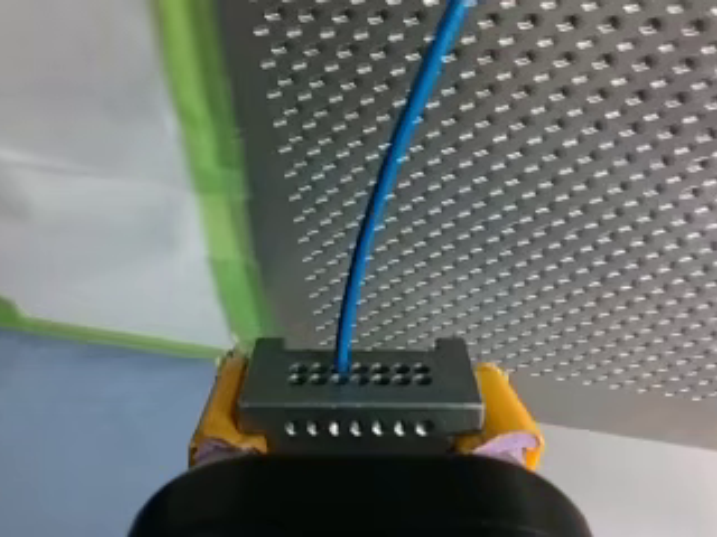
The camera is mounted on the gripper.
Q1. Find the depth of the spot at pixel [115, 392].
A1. 29.4 in

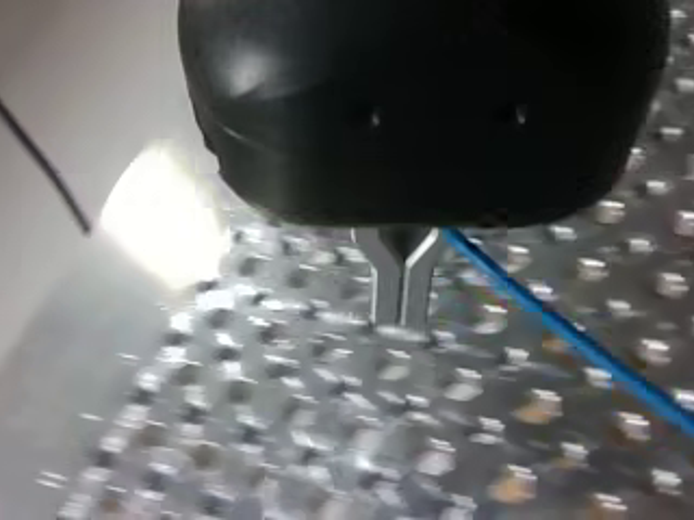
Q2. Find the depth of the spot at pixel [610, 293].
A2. 6.8 in

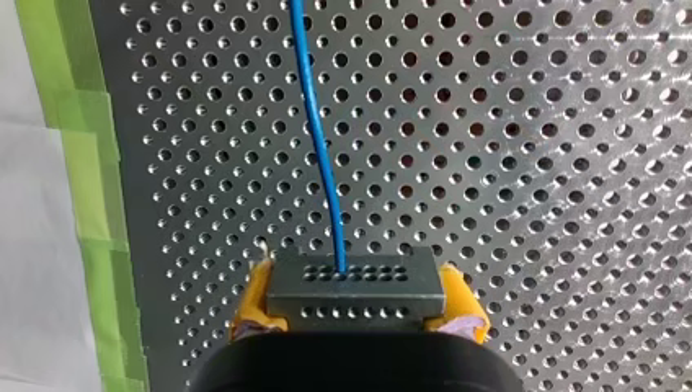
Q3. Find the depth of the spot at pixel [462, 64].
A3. 11.0 in

